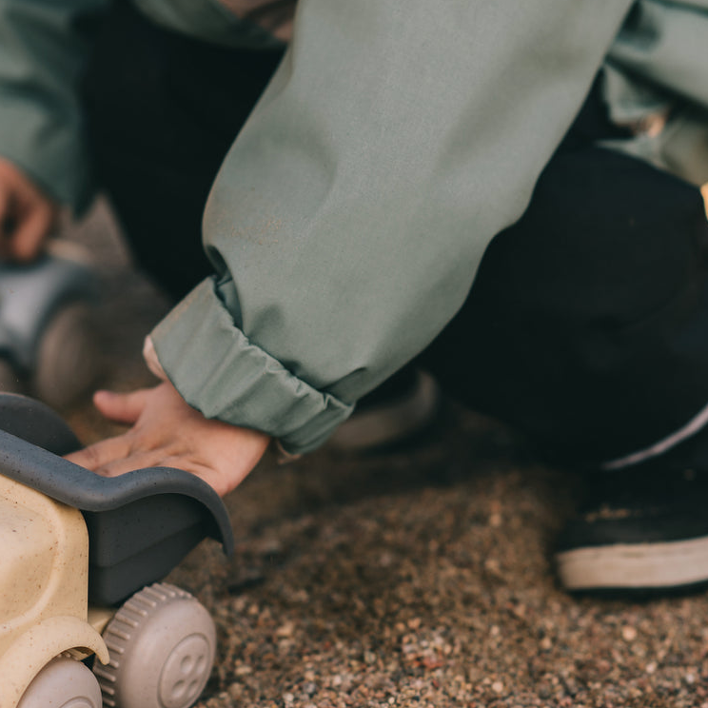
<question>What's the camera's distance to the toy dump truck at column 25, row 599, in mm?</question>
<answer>519 millimetres</answer>
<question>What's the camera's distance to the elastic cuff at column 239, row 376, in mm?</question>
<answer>553 millimetres</answer>
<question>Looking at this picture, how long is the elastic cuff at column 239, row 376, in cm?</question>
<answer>7.7 centimetres</answer>
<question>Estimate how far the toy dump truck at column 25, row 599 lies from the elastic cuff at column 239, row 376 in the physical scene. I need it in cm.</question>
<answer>11.4 centimetres</answer>
